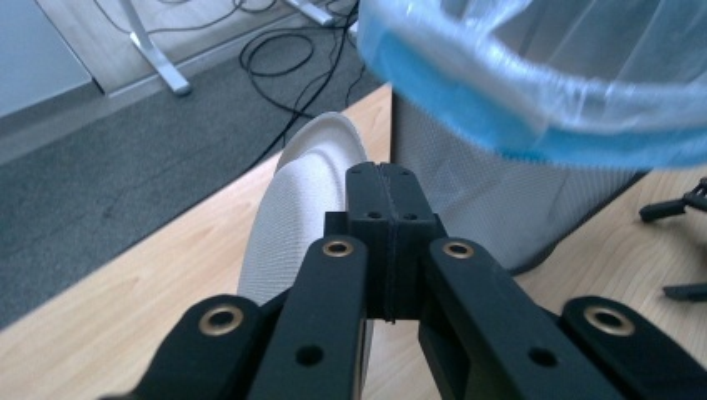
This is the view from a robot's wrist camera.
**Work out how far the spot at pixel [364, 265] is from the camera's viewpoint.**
Approximately 7.2 centimetres.

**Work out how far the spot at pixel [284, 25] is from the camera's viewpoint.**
Approximately 174.9 centimetres.

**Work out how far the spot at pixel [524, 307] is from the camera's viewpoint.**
Approximately 6.0 centimetres.

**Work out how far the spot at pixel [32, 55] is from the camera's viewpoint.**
Approximately 126.1 centimetres.

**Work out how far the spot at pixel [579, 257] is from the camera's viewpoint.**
Approximately 40.7 centimetres.

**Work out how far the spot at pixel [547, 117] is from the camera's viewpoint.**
Approximately 16.5 centimetres.

